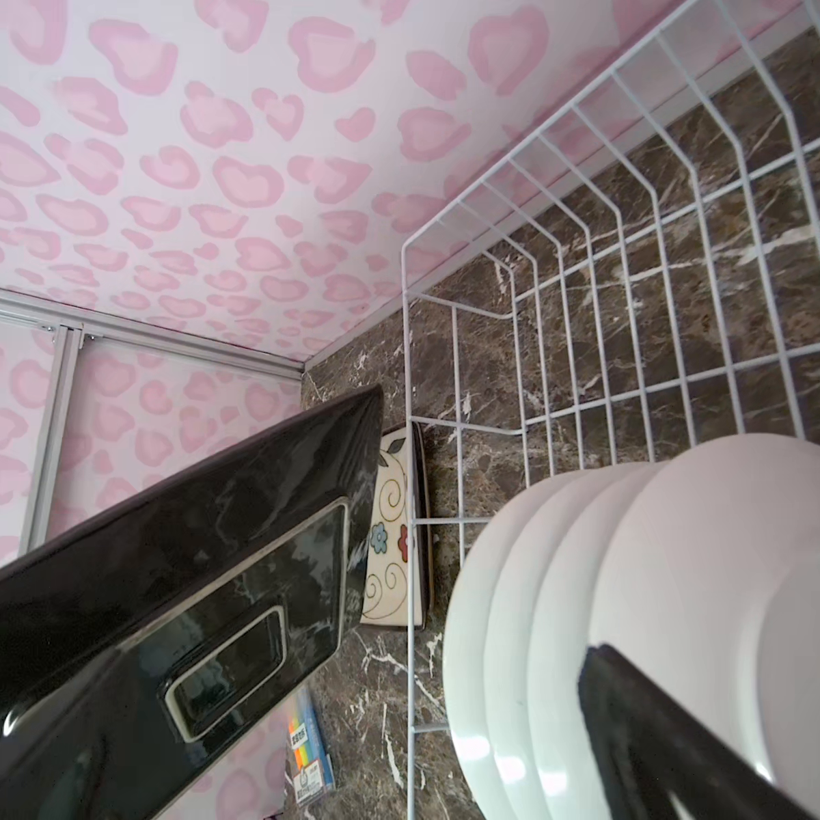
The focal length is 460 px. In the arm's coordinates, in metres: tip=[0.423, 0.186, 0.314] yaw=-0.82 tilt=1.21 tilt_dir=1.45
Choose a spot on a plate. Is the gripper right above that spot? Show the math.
Plate: at (783, 596)
Where the gripper would land: (667, 634)
Gap right in the image ≈ 0.024 m
Gap up in the image ≈ 0.011 m
Image right, in the arm's axes = (cos(yaw), sin(yaw)) = (cos(-0.82), sin(-0.82)) = (0.682, -0.731)
Image up, in the arm's axes = (-sin(yaw), cos(yaw)) = (0.731, 0.682)
Move = gap right × image right + gap up × image up = 0.024 × (0.682, -0.731) + 0.011 × (0.731, 0.682) = (0.024, -0.010) m
Target = tip + move = (0.423, 0.186) + (0.024, -0.010) = (0.447, 0.176) m
Length of the move = √(0.024² + (-0.010)²) = 0.026 m
Lined up (within 0.02 m)? 0.026 ≥ 0.02, so no
